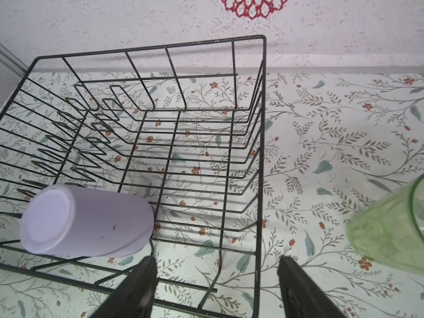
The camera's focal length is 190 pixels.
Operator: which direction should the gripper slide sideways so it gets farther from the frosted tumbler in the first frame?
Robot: right
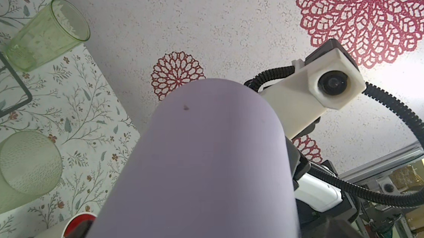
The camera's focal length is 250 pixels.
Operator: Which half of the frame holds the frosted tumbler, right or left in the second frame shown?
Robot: left
